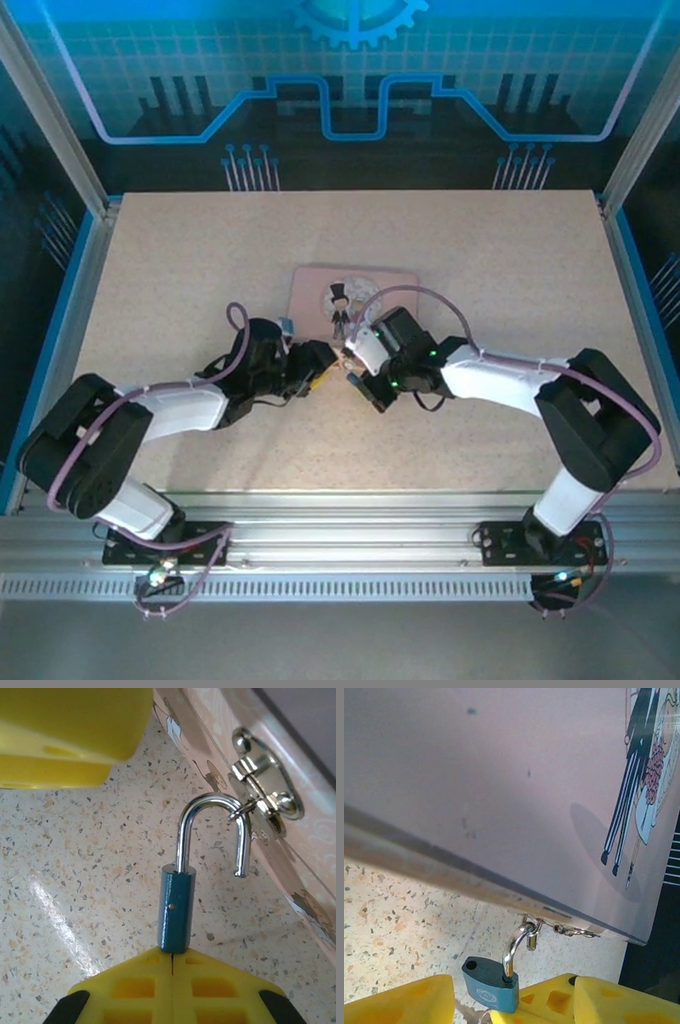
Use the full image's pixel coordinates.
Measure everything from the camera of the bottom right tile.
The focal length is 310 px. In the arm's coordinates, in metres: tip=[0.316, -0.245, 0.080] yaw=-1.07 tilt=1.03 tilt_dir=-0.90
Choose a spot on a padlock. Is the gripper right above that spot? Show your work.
Padlock: at (490, 985)
Where the gripper would land: (373, 932)
Error right in the picture ≈ 0.022 m
Error up in the picture ≈ -0.023 m
Picture right, in the arm's axes = (cos(yaw), sin(yaw)) = (cos(-1.07), sin(-1.07)) = (0.480, -0.877)
Picture up, in the arm's axes = (-sin(yaw), cos(yaw)) = (0.877, 0.480)
Move = error right × picture right + error up × picture up = 0.022 × (0.480, -0.877) + (-0.023) × (0.877, 0.480) = (-0.010, -0.030) m
New position = tip + move = (0.316, -0.245) + (-0.010, -0.030) = (0.306, -0.275) m
Distance to move = √((-0.010)² + (-0.030)²) = 0.032 m
Lined up (within 0.02 m)? 0.032 ≥ 0.02, so no
